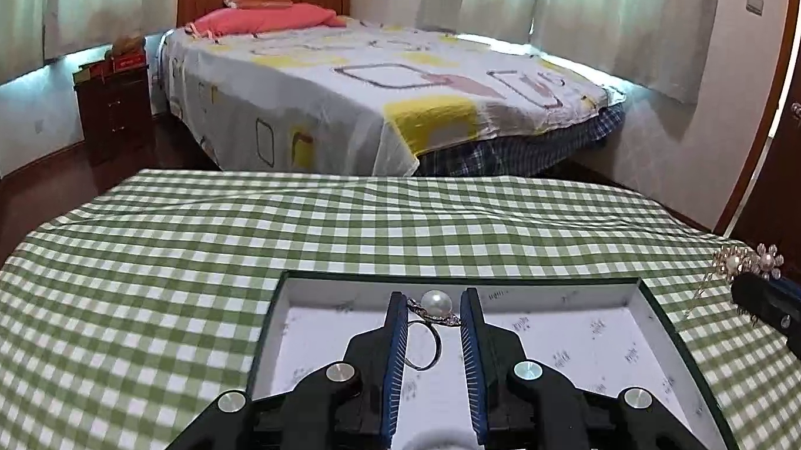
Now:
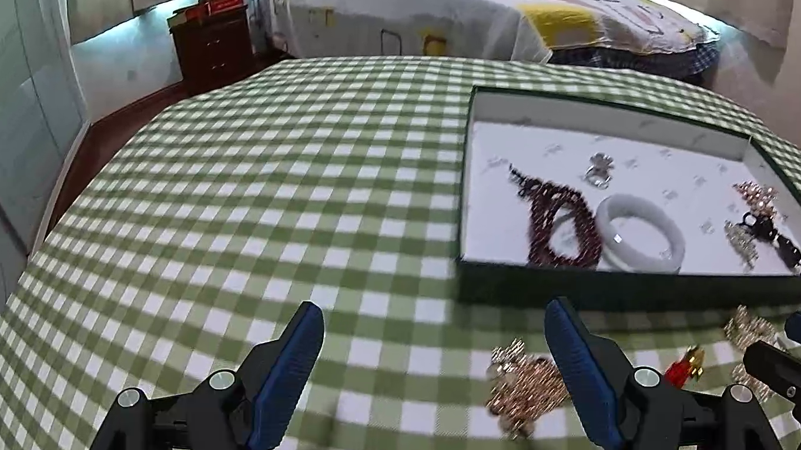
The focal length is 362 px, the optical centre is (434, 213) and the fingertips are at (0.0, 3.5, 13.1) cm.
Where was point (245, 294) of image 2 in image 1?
out of view
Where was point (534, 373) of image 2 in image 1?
out of view
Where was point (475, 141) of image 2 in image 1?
[287, 336]
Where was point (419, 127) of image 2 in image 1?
[240, 290]
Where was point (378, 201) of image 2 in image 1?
[191, 393]
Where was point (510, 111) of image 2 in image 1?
[332, 294]
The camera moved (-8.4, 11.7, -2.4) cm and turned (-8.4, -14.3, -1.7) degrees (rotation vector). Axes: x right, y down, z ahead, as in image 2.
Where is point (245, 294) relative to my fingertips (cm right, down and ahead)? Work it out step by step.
In image 1: out of view, so can't triangulate
Depth by eye ≈ 18.2 cm
Right of the camera ≈ -10.8 cm
Down from the camera ≈ 4.6 cm
Offset = (right, down, depth) − fingertips = (-10.8, 4.6, 18.2) − (0.0, 3.5, 13.1) = (-10.8, 1.1, 5.1) cm
Between the fingers? no
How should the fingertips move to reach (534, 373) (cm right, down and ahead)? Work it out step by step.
In image 1: out of view, so can't triangulate
Depth by eye ≈ 15.1 cm
Right of the camera ≈ 4.6 cm
Down from the camera ≈ 7.4 cm
Offset = (right, down, depth) − fingertips = (4.6, 7.4, 15.1) − (0.0, 3.5, 13.1) = (4.6, 3.9, 2.0) cm
Between the fingers? no
